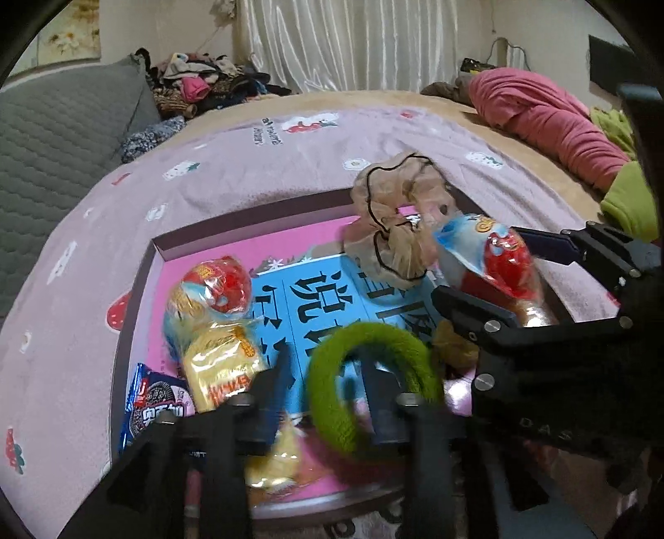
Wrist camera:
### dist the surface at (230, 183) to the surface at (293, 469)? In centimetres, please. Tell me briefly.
approx 31.9 cm

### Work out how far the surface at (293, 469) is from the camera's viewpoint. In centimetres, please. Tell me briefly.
Maybe 9.1 cm.

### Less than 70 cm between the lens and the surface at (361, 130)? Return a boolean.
True

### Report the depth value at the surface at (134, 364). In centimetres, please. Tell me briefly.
Roughly 13.6 cm from the viewpoint.

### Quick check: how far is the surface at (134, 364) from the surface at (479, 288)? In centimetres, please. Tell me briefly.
Somewhere around 22.1 cm.

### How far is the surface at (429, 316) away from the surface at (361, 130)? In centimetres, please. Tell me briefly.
It's about 41.0 cm.

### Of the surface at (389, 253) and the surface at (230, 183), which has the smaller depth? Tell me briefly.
the surface at (389, 253)

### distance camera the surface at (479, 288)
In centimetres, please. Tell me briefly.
That's 11.3 cm.

